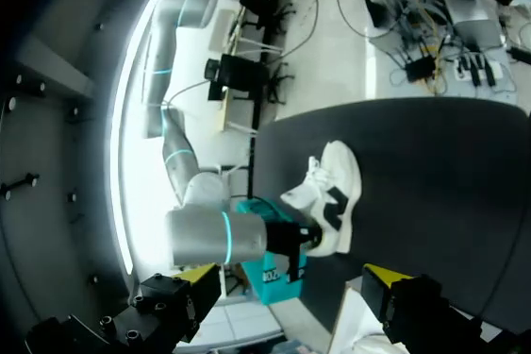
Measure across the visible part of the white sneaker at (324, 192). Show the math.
Real span ~ 24.4 cm
Edges: (309, 157), (349, 247)
Span in the image = sqrt((349 - 309)**2 + (247 - 157)**2) = 98 px
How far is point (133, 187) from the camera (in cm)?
251.4
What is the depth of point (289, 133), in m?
0.77
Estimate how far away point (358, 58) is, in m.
1.28
